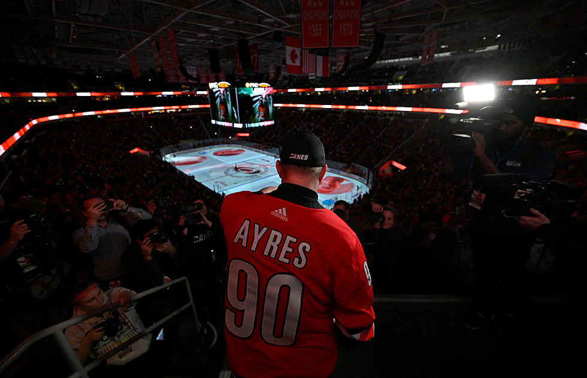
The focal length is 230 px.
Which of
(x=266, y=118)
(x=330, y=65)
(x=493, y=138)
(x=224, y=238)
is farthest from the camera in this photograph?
(x=330, y=65)

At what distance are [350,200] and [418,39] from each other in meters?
16.0

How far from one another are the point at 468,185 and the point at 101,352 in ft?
43.0

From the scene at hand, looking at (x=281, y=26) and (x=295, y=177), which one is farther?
(x=281, y=26)

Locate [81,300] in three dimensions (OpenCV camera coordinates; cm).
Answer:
(-221, 116, 240)

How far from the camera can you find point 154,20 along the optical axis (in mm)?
16531

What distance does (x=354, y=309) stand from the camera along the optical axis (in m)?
1.29

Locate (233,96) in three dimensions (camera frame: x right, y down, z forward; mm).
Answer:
(-5312, -8248, 20500)

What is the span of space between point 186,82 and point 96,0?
125 ft

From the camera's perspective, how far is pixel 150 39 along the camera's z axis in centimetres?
1878

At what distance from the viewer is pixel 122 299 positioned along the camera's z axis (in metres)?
2.25

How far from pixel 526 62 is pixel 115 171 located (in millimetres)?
28622

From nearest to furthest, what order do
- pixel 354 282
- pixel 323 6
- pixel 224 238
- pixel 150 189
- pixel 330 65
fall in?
pixel 354 282, pixel 224 238, pixel 323 6, pixel 150 189, pixel 330 65

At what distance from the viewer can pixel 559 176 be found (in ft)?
32.5

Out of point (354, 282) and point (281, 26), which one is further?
point (281, 26)

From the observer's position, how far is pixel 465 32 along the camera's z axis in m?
17.3

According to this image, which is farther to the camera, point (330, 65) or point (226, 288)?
point (330, 65)

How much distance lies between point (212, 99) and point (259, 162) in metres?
7.64

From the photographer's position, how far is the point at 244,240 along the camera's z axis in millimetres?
1441

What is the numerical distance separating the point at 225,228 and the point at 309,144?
79 centimetres

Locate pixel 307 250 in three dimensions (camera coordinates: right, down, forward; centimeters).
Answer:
(8, 34, 128)

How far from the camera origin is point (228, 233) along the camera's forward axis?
4.99 ft

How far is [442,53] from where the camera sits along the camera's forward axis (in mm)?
23844
